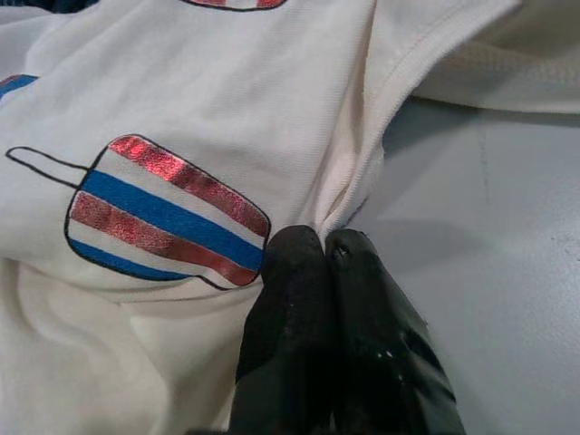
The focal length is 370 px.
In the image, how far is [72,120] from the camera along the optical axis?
0.336 feet

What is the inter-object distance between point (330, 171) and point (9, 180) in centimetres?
8.4

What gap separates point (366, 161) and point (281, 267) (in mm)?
38

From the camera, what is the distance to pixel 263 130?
0.320 ft

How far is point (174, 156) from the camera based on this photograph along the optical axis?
94 mm

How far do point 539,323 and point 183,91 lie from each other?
0.352 ft

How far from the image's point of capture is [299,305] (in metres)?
0.065

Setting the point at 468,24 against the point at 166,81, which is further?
the point at 166,81

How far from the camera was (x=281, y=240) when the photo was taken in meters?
0.086

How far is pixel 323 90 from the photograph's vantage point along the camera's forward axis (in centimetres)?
10.0

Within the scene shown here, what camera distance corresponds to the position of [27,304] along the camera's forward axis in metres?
0.100

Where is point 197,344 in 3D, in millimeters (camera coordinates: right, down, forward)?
(-24, 31, 88)

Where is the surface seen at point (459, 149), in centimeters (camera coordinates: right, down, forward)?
(4.6, -1.9, 10.2)

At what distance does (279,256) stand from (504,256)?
5.6 centimetres

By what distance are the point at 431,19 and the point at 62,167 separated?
9.9 cm

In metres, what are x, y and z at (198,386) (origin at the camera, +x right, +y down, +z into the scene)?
(-0.024, 0.041, 0.089)

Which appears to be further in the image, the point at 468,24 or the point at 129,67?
the point at 129,67

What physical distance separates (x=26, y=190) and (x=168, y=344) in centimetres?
5.4

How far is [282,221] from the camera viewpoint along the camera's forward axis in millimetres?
99

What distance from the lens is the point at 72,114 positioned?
10.4 centimetres
